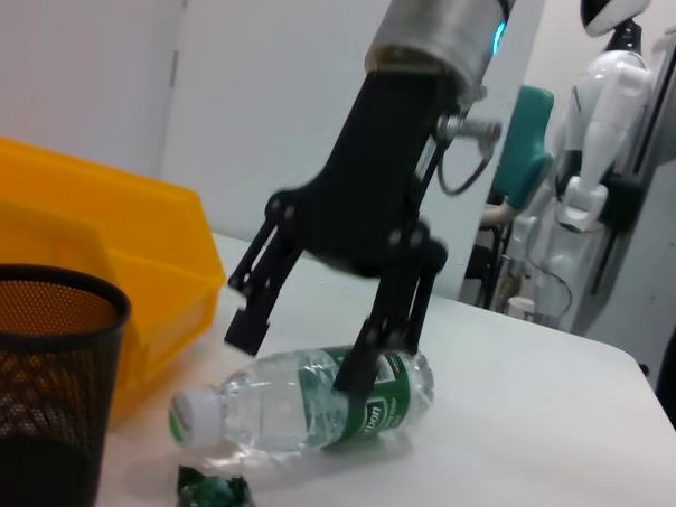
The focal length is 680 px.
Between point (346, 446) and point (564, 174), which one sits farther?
point (564, 174)

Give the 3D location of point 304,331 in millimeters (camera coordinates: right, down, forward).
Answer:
(-29, 70, 607)

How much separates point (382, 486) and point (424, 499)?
2.6cm

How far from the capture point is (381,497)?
398 millimetres

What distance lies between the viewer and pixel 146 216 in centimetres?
49.6

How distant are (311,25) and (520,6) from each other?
0.231m

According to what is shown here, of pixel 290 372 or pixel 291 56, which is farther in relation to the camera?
pixel 291 56

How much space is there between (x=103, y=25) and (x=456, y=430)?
0.492m

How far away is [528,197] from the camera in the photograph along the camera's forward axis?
1.540 m

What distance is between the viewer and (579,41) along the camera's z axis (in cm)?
233.7

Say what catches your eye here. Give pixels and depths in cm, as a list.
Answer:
- bottle [316, 398]: 40.2 cm

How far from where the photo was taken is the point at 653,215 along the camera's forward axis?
1814 millimetres

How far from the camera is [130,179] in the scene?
1.624 ft

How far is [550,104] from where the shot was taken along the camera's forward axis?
1650 mm

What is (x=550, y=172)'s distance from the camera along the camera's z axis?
2.000 metres

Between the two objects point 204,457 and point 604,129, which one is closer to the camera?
point 204,457

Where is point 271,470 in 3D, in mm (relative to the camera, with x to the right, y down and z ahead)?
(-39, 126, 397)

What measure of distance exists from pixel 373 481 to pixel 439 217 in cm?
44.5
